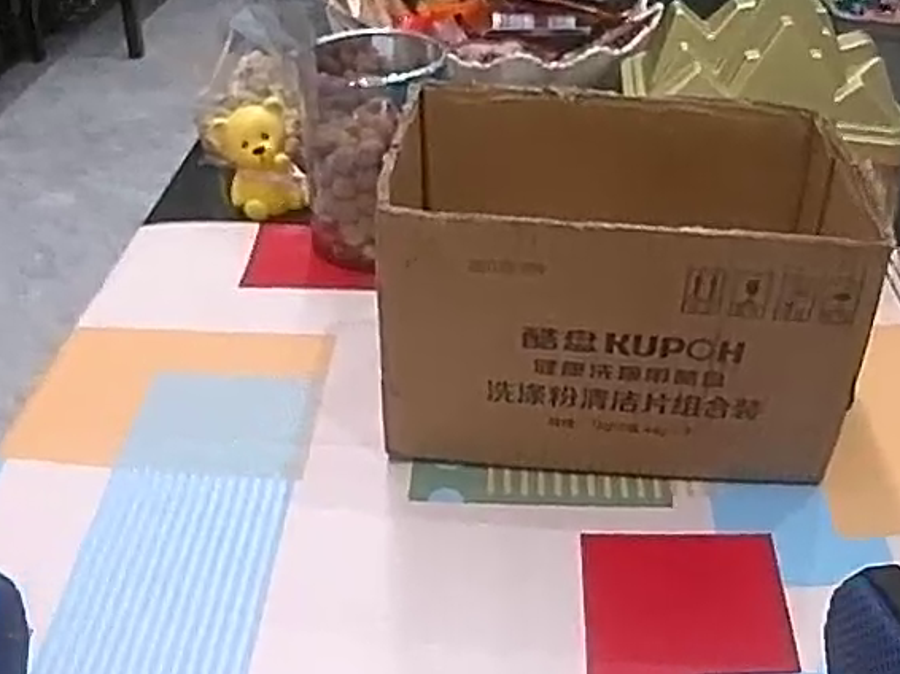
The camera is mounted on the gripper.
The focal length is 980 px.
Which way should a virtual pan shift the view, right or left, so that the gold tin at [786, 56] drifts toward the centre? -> right
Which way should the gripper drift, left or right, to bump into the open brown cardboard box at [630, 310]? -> right
